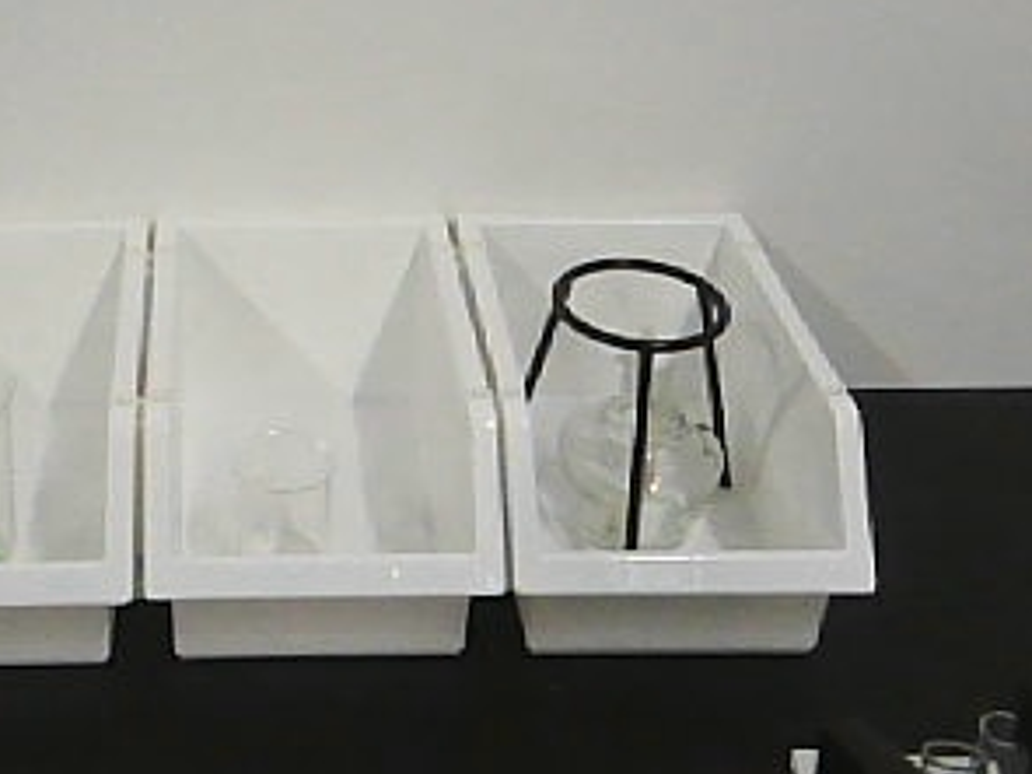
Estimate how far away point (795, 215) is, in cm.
92.3
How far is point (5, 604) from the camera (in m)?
0.730
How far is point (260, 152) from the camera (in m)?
0.900
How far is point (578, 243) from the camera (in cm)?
90.8
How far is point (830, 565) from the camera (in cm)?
74.0
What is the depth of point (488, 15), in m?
0.870
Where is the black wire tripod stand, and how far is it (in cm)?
(697, 341), 93.5 cm
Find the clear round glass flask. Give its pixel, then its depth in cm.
(585, 495), 84.0 cm
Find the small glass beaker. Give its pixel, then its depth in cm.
(288, 467), 88.2 cm
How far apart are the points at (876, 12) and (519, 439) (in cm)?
31.4
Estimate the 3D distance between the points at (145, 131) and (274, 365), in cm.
14.9
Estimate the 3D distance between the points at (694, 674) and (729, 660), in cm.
1.7
